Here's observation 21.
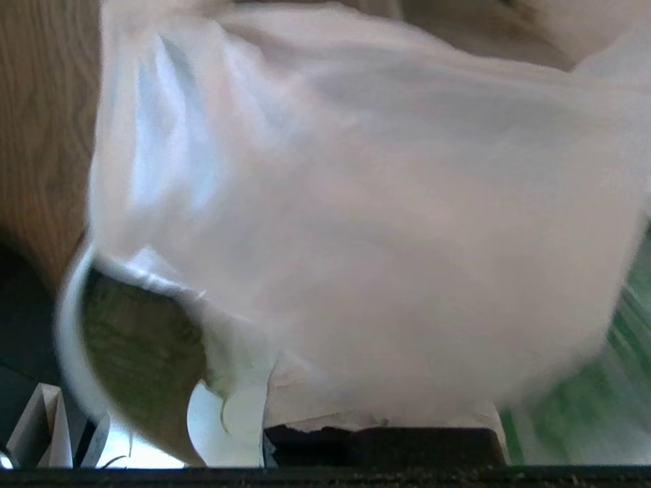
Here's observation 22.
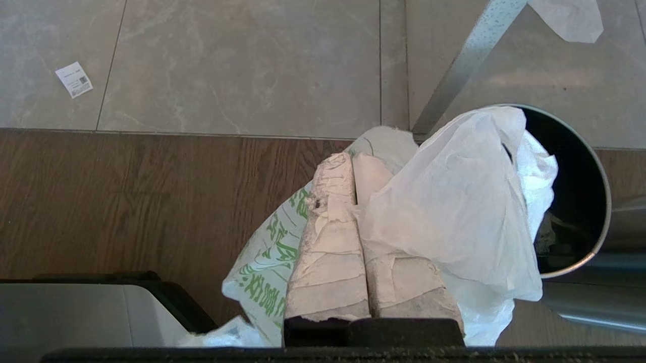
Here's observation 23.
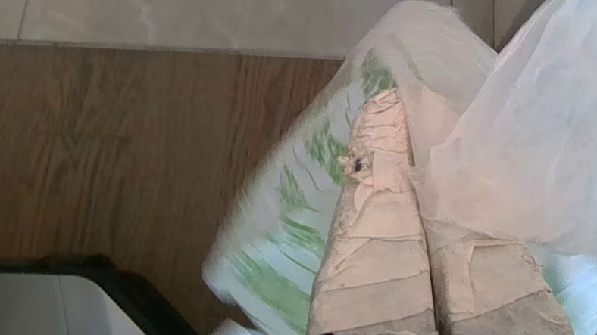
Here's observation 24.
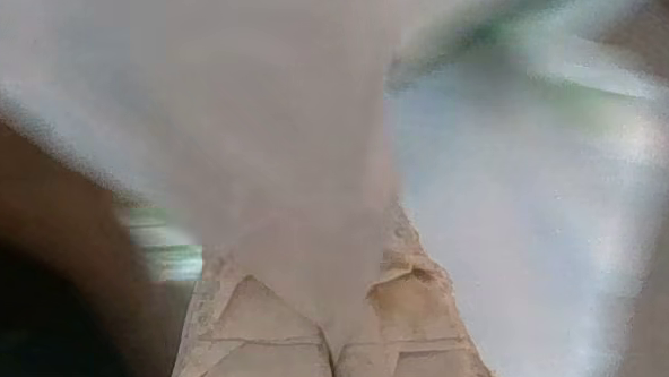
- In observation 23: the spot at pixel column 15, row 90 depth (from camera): 72.4 cm
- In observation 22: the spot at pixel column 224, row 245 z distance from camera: 63.5 cm
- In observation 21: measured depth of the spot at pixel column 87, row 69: 36.4 cm
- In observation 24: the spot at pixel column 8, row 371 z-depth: 51.9 cm
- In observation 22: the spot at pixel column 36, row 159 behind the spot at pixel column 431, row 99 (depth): 12.9 cm
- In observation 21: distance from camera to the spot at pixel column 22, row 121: 39.3 cm
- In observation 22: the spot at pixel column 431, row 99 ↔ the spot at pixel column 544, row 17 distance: 49.3 cm
